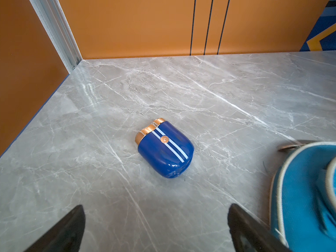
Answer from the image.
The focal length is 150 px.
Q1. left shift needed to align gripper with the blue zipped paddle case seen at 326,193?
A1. No

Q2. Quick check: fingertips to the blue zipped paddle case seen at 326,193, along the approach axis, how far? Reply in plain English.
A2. 0.7 in in the pointing direction.

